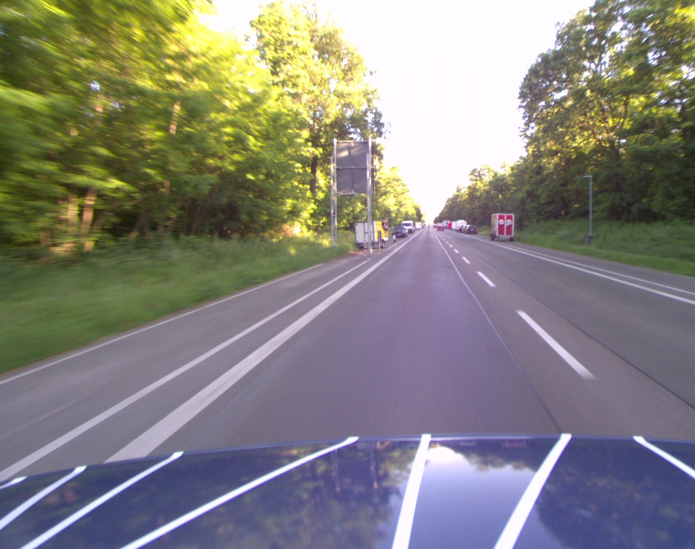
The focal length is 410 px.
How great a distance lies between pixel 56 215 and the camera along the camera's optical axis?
16189 millimetres

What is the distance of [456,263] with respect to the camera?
1614 cm

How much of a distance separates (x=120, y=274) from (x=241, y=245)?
10.2 metres

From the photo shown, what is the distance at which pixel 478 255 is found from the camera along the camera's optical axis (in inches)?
767

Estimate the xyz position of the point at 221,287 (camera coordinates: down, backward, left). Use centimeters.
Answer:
(28, -1184, 310)

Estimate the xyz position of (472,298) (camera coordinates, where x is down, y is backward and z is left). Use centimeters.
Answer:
(53, -880, -281)

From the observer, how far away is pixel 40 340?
7.36 m

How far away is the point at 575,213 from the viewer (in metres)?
43.7

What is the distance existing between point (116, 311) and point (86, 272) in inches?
296

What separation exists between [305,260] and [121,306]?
9949 millimetres

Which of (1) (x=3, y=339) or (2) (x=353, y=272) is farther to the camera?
(2) (x=353, y=272)

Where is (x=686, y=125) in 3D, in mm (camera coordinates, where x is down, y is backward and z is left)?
(-9627, -22407, -22169)

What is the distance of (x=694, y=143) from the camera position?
2285 centimetres

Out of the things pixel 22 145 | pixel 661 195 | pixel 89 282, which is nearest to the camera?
pixel 22 145

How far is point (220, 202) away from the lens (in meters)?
23.2

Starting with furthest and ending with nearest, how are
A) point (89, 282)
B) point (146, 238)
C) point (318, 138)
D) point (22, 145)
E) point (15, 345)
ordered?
point (318, 138) > point (146, 238) > point (89, 282) > point (22, 145) > point (15, 345)

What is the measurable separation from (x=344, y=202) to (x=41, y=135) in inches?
1488

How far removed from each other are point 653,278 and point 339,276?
10058 millimetres

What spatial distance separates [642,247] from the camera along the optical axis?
20515 mm

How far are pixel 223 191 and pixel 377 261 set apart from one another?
28.2 ft

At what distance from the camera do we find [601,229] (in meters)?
29.4

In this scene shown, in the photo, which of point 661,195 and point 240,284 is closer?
point 240,284

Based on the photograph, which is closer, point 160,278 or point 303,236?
point 160,278
